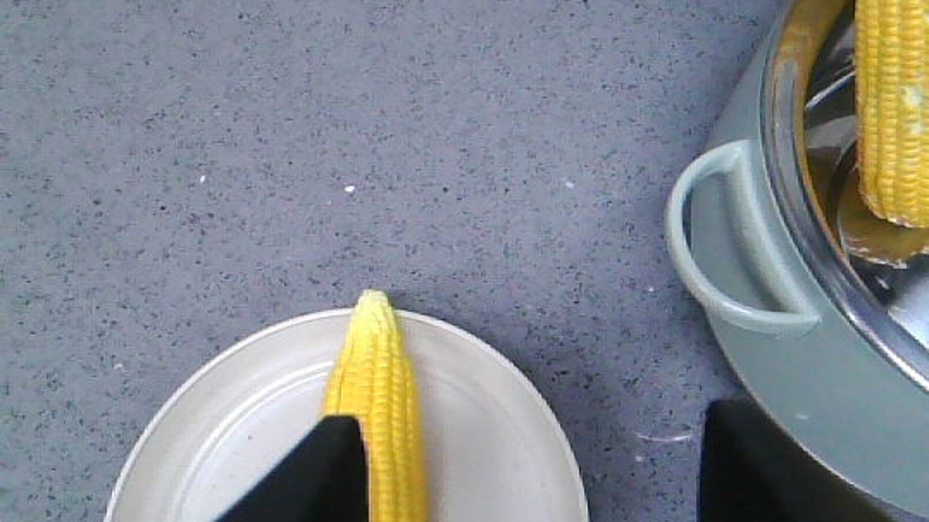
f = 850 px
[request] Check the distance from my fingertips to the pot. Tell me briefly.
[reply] About 19.6cm from the pot.
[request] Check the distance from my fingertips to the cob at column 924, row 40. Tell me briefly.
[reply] About 25.7cm from the cob at column 924, row 40.
